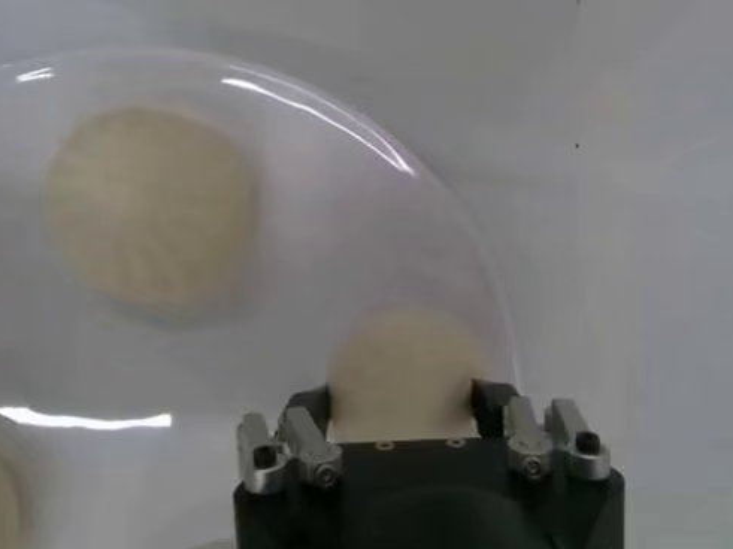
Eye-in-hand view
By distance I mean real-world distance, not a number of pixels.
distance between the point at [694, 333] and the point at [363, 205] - 24.0 centimeters
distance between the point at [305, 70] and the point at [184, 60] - 6.2 centimeters
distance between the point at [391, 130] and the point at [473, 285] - 9.5 centimeters
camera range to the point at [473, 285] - 26.2 centimeters
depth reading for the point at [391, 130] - 26.7 centimeters
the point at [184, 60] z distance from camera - 21.8 centimeters
